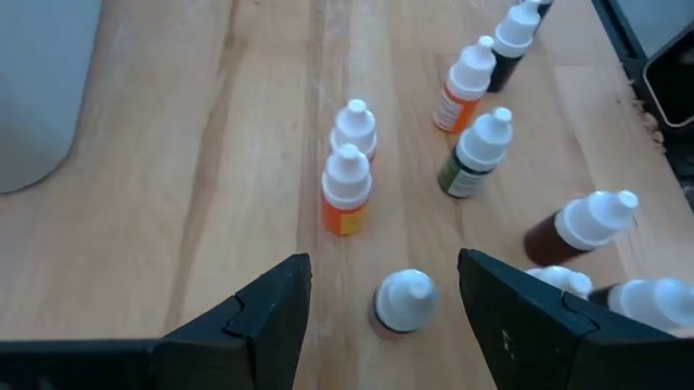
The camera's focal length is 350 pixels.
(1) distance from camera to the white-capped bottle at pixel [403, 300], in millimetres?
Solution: 100 millimetres
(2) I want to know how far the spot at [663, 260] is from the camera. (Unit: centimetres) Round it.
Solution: 16 centimetres
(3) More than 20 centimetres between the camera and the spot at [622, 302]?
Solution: no
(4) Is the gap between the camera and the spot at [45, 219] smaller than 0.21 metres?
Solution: yes
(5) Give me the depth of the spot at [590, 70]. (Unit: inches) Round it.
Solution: 8 inches
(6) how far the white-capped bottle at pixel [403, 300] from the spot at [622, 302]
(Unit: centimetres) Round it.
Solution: 8 centimetres
